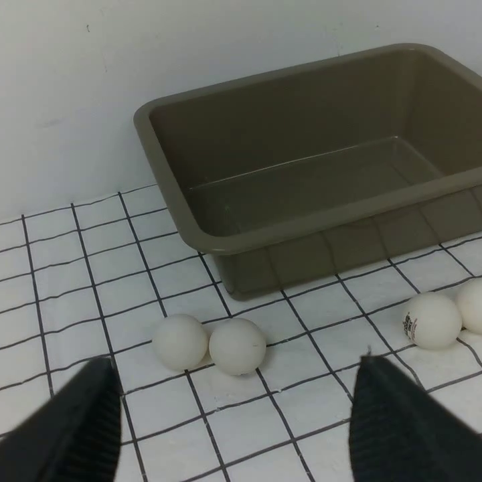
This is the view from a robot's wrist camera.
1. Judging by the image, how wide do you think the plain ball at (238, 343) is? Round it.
0.04 m
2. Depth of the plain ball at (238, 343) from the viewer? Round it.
0.42 m
